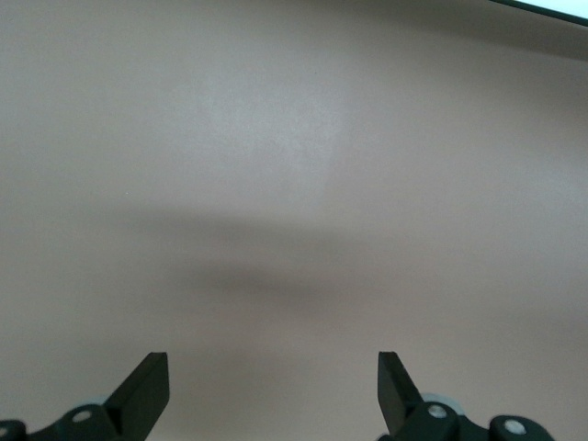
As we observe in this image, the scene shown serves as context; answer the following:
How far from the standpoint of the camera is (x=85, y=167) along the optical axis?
18.71 inches

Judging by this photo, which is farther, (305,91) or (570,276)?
(570,276)

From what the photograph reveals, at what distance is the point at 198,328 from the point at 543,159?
57.8 cm

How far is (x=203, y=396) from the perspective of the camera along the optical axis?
54.4 cm

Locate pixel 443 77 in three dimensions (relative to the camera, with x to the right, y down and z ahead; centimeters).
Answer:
(20.8, -20.9, 50.2)

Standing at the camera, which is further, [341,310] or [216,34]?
[341,310]

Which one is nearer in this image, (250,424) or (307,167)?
(307,167)

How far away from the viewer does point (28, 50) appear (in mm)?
446

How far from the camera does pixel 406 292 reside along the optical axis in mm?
549

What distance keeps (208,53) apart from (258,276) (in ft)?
1.024

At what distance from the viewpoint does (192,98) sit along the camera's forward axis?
474 millimetres

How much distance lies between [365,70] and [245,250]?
0.303 m

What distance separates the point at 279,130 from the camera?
49.2 cm

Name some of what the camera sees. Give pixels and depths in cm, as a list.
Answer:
- brown table (294, 165): 50.2 cm

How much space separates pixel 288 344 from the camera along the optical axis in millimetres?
544

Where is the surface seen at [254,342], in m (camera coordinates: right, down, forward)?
(-0.063, 0.178, 0.538)

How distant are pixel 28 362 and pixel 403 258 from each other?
0.570 meters

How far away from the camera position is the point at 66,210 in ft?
1.580
